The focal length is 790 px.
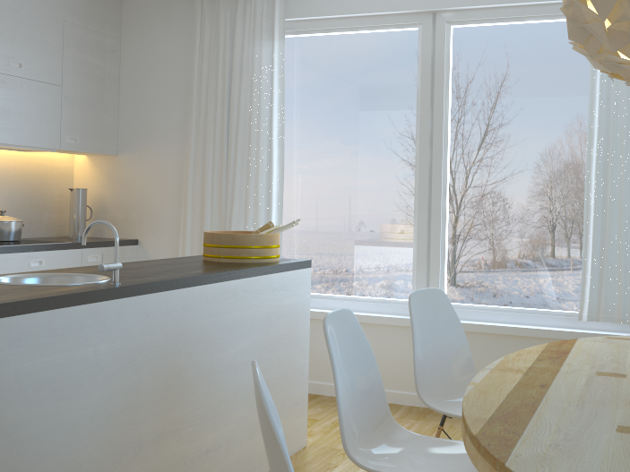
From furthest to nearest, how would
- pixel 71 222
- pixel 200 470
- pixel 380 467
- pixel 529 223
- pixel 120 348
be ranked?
pixel 71 222, pixel 529 223, pixel 200 470, pixel 120 348, pixel 380 467

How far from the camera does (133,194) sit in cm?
574

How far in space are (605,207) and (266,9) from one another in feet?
8.24

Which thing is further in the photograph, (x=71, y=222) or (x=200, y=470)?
(x=71, y=222)

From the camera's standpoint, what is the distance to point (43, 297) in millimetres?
2316

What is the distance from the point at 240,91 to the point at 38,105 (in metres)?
1.28

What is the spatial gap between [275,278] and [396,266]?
1.54 m

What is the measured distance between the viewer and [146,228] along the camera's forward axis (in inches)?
225

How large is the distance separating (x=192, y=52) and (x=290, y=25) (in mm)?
718

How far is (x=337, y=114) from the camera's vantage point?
520 centimetres

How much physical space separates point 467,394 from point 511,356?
0.63 m

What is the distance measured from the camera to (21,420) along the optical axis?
2261mm

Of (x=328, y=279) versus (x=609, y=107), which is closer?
(x=609, y=107)

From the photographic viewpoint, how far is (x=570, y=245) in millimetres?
4640

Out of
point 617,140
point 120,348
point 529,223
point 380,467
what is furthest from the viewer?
point 529,223

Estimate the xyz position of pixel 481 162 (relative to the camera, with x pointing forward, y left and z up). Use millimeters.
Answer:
(4832, -1027, 453)

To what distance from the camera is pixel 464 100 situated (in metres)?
4.86

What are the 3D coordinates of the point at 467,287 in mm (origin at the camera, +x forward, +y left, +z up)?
(4892, -942, -320)

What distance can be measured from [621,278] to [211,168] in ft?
8.88

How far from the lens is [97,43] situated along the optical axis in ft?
18.1

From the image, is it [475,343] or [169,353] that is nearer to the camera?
[169,353]

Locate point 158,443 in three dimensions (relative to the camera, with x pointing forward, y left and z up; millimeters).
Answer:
(2885, 556, -737)

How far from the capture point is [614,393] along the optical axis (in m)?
2.22
